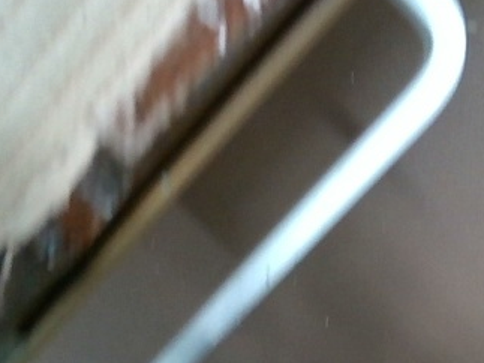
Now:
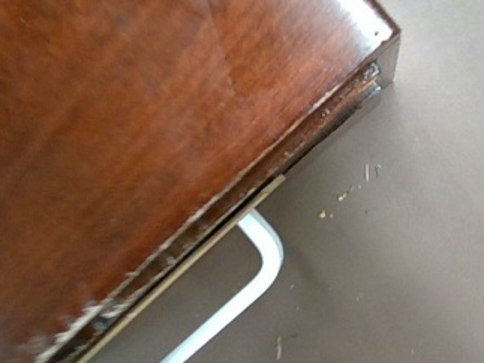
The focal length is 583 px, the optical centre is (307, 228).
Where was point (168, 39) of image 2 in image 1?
out of view
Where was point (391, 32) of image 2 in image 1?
out of view
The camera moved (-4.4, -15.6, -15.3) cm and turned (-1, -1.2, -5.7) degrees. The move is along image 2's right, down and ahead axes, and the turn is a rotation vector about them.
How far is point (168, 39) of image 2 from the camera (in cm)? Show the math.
In image 1: out of view, so can't triangulate
Estimated depth ≈ 18.8 cm
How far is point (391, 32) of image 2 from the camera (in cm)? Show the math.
In image 1: out of view, so can't triangulate
Estimated depth ≈ 18.3 cm
